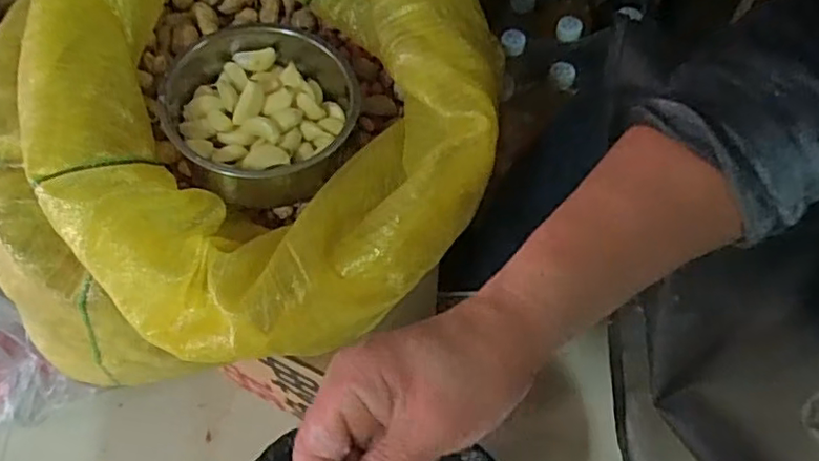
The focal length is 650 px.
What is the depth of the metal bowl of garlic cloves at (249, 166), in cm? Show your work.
Opposite edges: (156, 111), (360, 111)
Real span ~ 14.1 cm
Span in the image = 360 - 156 = 204 px
Distance from the camera = focal length * real span / span in the image = 650 * 14.1 / 204 = 44.9 cm
